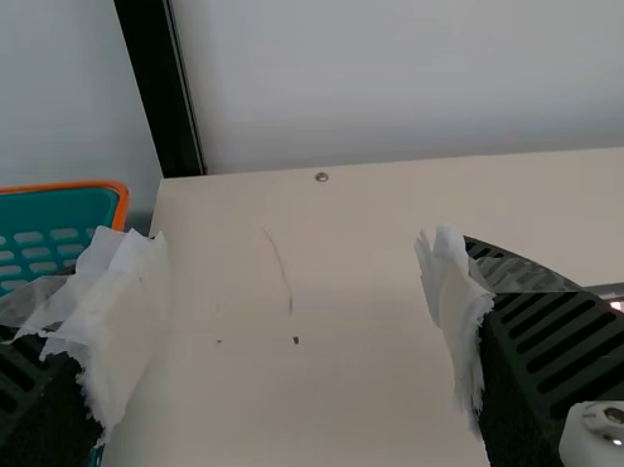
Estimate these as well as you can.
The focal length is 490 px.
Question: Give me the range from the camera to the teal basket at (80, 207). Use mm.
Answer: roughly 457 mm

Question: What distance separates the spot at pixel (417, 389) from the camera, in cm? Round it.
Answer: roughly 35 cm

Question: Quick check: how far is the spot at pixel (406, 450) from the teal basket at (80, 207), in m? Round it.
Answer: roughly 0.35 m

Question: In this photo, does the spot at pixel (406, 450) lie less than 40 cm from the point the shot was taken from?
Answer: yes

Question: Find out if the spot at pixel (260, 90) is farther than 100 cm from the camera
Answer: no

